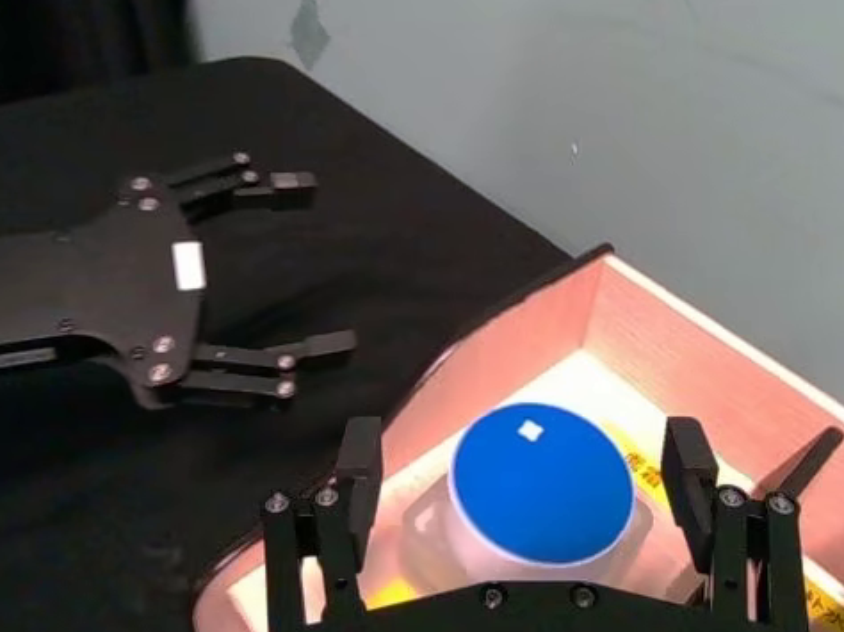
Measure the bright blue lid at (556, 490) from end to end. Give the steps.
Actual size ~ 5.2 cm
Opposite edges: (460, 442), (625, 525)
Size in pixels = sqrt((625 - 460)**2 + (525 - 442)**2) = 185 px
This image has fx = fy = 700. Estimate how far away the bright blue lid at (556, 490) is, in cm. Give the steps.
Depth = focal length * actual size / size in pixels = 700 * 5.2 / 185 = 19.7 cm
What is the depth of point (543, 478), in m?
0.20
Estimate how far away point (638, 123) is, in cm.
44.9
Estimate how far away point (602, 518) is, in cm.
18.9
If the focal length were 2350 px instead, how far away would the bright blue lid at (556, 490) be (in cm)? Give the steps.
Depth = focal length * actual size / size in pixels = 2350 * 5.2 / 185 = 66.1 cm
